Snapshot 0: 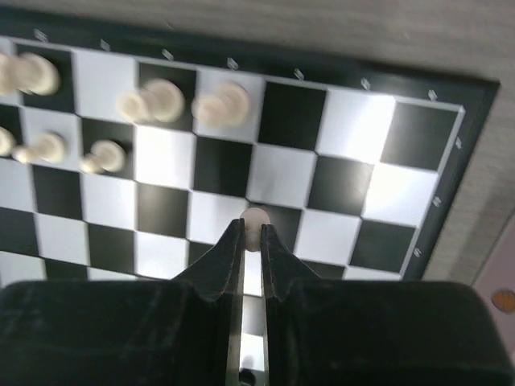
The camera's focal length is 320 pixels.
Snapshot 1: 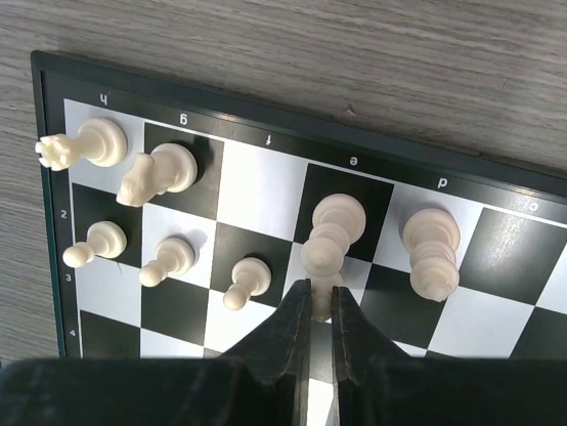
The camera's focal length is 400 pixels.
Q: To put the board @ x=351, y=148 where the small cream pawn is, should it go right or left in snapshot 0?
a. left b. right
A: a
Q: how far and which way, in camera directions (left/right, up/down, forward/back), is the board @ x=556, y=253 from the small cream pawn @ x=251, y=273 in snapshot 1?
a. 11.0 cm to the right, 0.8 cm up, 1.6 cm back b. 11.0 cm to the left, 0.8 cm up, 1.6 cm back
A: a
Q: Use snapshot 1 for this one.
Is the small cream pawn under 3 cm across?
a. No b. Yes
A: b
